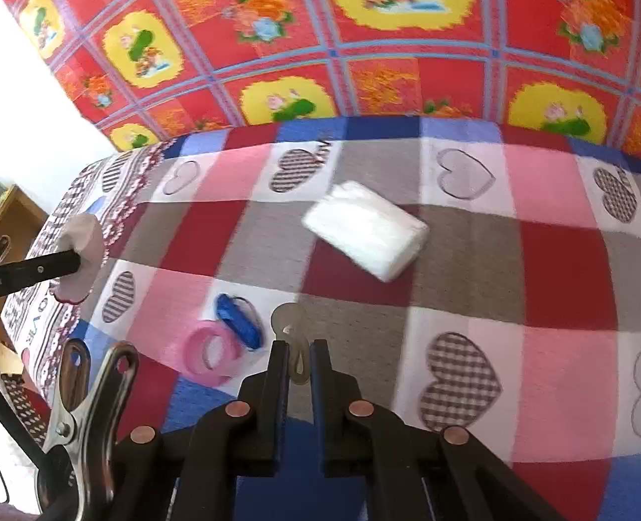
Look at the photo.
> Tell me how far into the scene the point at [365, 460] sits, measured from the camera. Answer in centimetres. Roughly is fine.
6 cm
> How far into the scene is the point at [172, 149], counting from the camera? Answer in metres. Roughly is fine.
0.37 m
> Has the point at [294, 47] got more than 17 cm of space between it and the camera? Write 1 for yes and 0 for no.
1
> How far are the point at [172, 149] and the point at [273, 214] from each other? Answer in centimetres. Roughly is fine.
24 cm
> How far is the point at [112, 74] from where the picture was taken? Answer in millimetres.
290 mm
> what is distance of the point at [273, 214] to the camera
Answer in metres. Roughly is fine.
0.25 m
